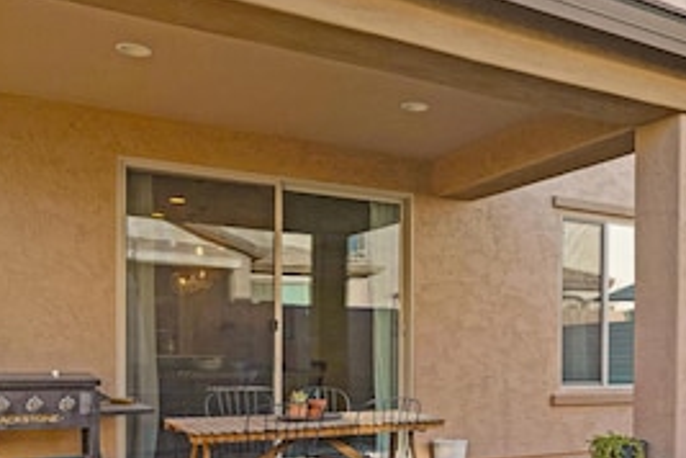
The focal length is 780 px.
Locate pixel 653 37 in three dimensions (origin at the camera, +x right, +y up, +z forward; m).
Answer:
(1.94, 1.19, 4.77)

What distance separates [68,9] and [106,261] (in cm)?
240

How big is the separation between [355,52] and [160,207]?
3.20 metres

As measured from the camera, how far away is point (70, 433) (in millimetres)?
6549

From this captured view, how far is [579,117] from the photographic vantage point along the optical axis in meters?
5.59

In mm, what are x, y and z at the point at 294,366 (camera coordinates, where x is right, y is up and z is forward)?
(-426, -1294, 7321)

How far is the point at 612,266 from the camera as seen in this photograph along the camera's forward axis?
340 inches

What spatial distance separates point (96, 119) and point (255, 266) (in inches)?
67.8

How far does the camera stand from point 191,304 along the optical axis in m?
7.06

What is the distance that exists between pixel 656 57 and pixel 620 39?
38 cm

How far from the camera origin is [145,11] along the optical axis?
4.14 m

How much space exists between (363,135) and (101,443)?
11.2 ft

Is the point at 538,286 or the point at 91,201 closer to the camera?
the point at 91,201

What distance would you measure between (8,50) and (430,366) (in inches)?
172

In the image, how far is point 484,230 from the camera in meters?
8.13

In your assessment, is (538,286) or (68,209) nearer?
(68,209)

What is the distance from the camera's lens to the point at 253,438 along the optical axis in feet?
16.2

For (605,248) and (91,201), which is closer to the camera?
(91,201)

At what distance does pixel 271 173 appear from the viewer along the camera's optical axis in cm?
742

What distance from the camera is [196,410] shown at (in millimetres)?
6936

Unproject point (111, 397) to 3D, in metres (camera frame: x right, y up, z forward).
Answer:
(-1.82, -1.39, 6.58)
